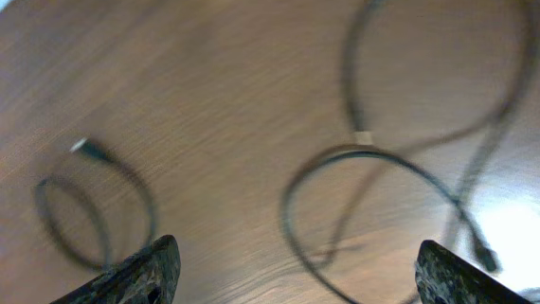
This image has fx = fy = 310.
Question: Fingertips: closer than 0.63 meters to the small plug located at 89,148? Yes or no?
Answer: Yes

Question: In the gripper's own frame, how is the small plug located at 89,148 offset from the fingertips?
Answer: Left by 0.245 meters, then down by 0.078 meters, then forward by 0.245 meters

